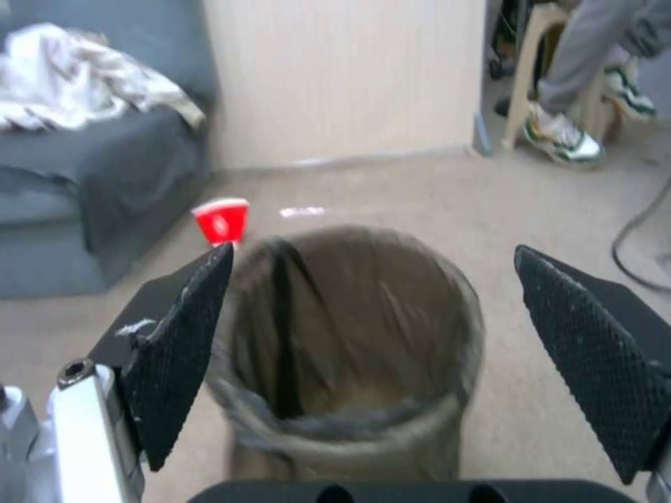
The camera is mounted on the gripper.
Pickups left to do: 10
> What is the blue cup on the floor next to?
The cup is red, not blue; it's by the bin.
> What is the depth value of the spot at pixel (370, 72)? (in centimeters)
137.1 centimetres
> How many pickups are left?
10 pickups
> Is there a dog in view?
No, there's no dog.
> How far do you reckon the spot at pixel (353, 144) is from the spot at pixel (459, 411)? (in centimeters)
128.6 centimetres
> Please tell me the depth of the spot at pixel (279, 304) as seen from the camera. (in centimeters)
40.5 centimetres
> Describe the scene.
A lined trash bin stands on a beige floor between the dark textured fingers of a gripper, with a red and white cup just behind it. A grey sofa with crumpled fabric on it is at the left, and a pale panel stands in the background. At the upper right, someone in grey pants and sneakers is by a tan stool.
